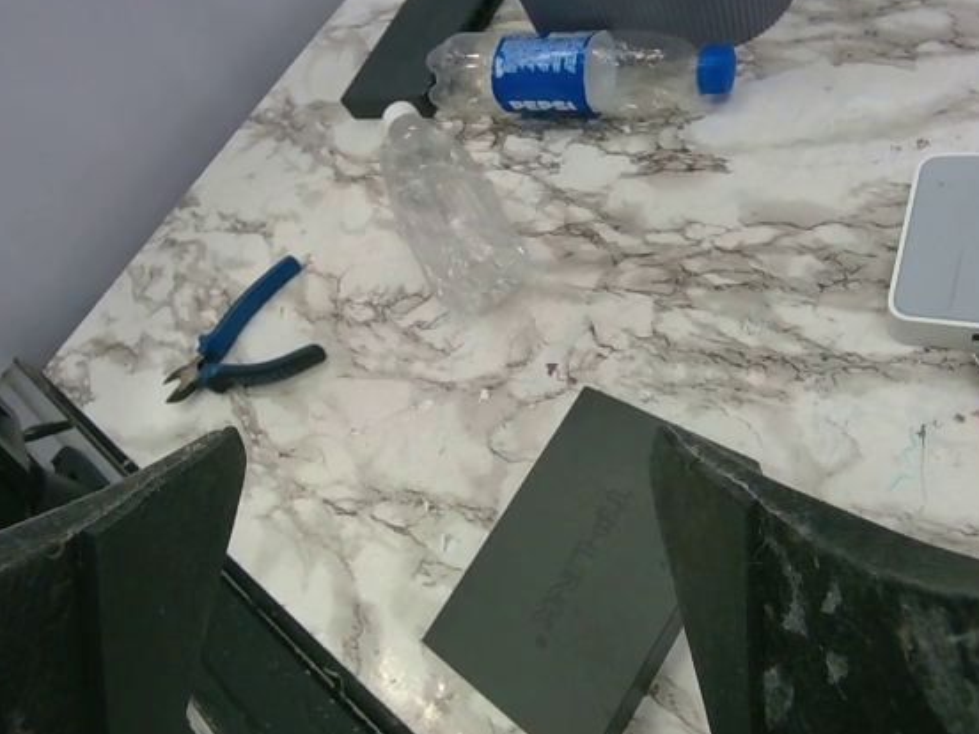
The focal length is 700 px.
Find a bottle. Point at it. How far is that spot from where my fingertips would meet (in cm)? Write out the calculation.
Where the fingertips would meet: at (442, 445), depth ≈ 14.9 cm
Bottle: at (603, 73), depth ≈ 48.1 cm
Ahead = object depth − fingertip depth = 48.1 − 14.9 = 33.2 cm
Right of the fingertips ≈ 9.9 cm
Down from the fingertips ≈ -21.5 cm
Total distance = √(ahead² + right² + down²) = √(33.2² + 9.9² + (-21.5)²) = 40.8 cm
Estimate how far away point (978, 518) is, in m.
0.290
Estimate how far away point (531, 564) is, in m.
0.342
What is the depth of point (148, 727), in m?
0.106
